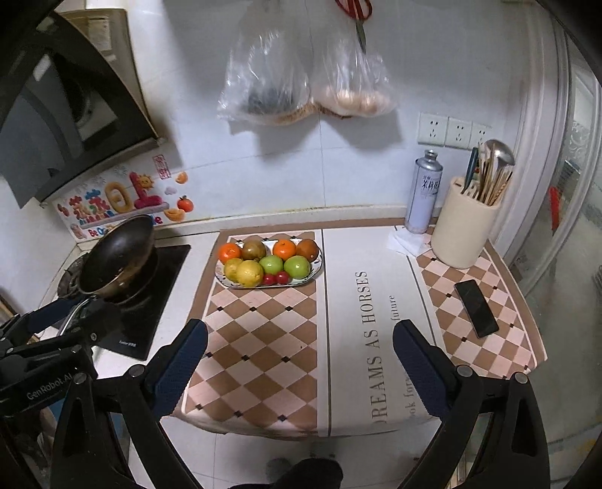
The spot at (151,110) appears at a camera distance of 0.44 m.
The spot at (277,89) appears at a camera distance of 0.36 m.
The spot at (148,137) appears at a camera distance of 0.43 m.
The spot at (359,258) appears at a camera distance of 0.59 m.
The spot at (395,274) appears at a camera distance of 0.54 m.
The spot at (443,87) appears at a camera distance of 0.39 m.
